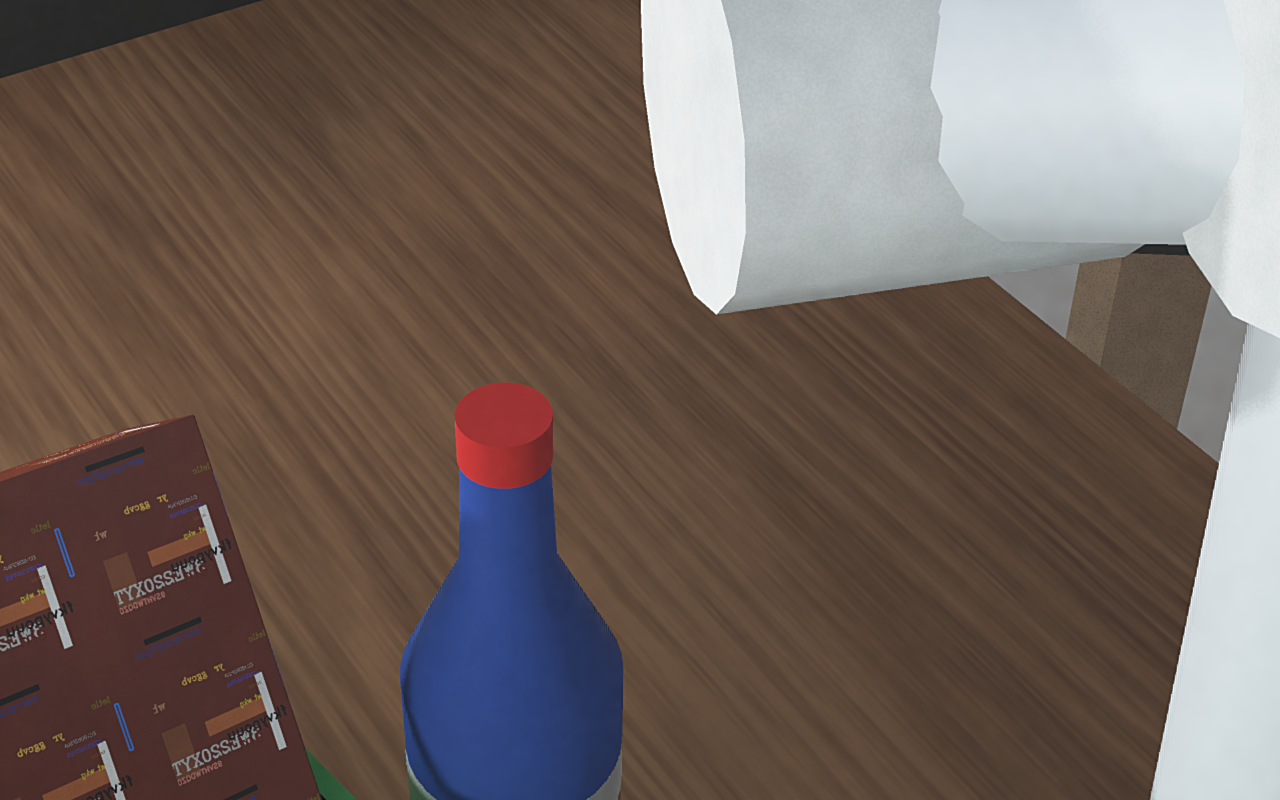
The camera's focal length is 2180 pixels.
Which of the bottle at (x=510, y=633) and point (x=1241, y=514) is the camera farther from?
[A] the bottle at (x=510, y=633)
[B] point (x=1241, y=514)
A
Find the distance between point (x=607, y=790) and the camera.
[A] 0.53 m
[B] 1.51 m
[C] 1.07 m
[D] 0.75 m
D
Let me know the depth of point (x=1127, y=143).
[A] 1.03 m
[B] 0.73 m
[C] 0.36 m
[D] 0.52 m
D
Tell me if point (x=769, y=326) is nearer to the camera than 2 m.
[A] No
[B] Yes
B
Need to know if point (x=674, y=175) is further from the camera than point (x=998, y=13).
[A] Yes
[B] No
A
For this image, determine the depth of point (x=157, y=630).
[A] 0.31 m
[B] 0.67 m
B
